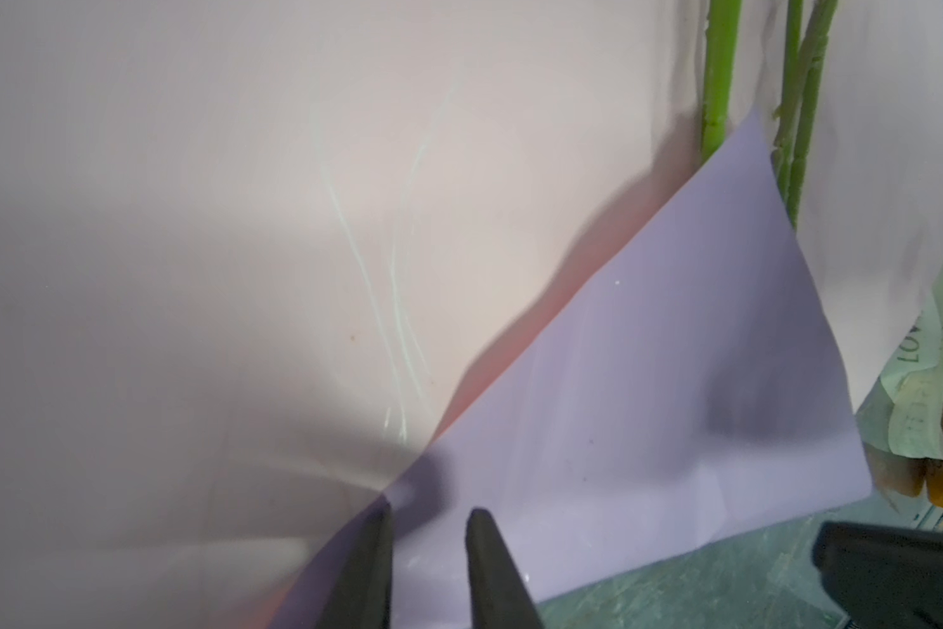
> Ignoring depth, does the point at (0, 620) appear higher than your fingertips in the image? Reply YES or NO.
NO
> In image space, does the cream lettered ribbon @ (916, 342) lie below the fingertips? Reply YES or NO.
NO
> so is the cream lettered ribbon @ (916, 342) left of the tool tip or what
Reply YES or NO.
NO
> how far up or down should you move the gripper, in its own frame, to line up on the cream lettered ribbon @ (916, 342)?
down by 7.3 cm
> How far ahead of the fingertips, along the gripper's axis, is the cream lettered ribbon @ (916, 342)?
18.6 cm
